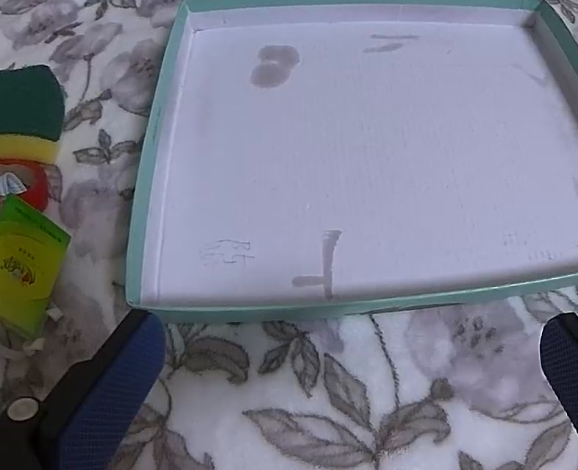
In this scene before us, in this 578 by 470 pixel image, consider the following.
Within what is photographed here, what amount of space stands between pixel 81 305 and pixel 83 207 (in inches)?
2.48

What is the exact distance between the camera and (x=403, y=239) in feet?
0.77

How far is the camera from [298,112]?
27.8 centimetres

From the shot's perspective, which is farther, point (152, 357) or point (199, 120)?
point (199, 120)

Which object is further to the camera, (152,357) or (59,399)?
(152,357)

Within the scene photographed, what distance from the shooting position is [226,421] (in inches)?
7.93

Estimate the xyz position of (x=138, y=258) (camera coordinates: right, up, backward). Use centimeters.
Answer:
(-7.5, -1.3, -21.8)

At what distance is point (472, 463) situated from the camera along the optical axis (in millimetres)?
181

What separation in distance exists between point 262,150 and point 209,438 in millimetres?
164

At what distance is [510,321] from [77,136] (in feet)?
0.96

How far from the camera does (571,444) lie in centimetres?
17.6

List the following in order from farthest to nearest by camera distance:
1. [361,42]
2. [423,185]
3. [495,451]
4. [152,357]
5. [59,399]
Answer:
1. [361,42]
2. [423,185]
3. [495,451]
4. [152,357]
5. [59,399]

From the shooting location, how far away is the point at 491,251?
0.23 m

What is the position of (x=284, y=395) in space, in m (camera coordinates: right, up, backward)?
(-0.004, -0.076, -0.206)

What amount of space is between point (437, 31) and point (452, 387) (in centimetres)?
25.8

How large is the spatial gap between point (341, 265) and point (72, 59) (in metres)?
0.28

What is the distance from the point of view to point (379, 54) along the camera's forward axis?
0.30 metres

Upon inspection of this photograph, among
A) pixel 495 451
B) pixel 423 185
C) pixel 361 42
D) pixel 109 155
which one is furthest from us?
pixel 361 42

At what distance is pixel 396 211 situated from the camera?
243 mm

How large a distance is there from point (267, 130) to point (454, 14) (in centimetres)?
18.2

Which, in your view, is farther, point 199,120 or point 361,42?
point 361,42

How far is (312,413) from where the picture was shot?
0.20 metres

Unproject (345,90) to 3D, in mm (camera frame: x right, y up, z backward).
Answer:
(36, 95, -284)
